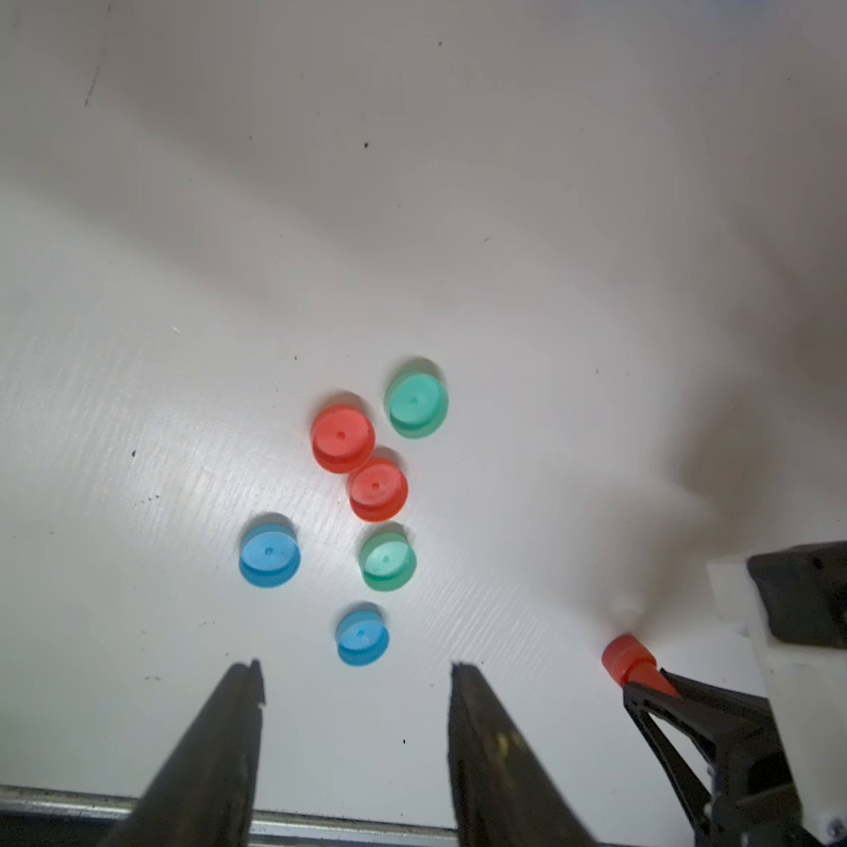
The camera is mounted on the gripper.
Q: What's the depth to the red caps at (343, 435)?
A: 0.196 meters.
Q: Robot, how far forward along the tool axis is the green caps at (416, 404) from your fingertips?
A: 0.120 meters.
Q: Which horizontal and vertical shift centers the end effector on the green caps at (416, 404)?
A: Right 0.026 meters and up 0.004 meters.
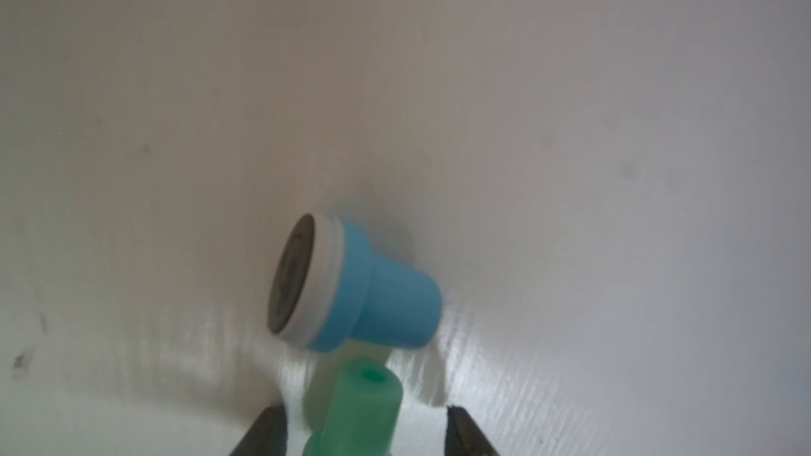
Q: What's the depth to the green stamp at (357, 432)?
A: 0.078 meters.
